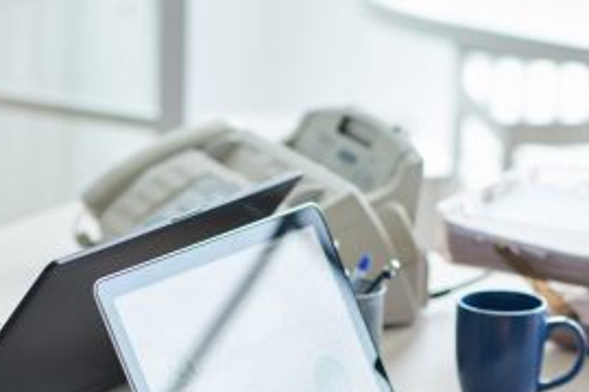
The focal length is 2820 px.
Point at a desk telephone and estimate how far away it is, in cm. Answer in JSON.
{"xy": [332, 179], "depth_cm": 255.1}
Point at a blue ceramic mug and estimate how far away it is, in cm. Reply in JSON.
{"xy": [507, 351], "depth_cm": 231.0}
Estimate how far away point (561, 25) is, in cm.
355.3
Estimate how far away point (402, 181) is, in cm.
260.1
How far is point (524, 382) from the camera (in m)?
2.322
